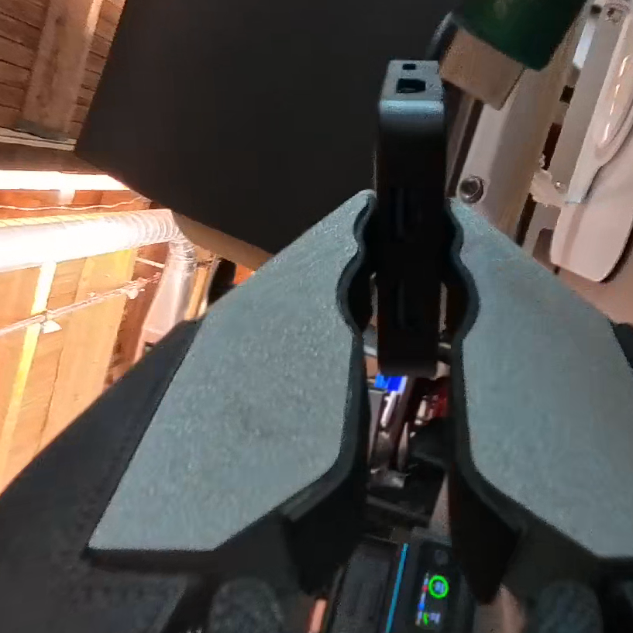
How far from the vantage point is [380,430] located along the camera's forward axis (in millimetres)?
615

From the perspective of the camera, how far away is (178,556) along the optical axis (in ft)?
0.226

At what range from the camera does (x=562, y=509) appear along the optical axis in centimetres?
6.7

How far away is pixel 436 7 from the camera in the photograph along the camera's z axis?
28.1 centimetres

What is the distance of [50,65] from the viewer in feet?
13.611

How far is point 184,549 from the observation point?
6.9 cm
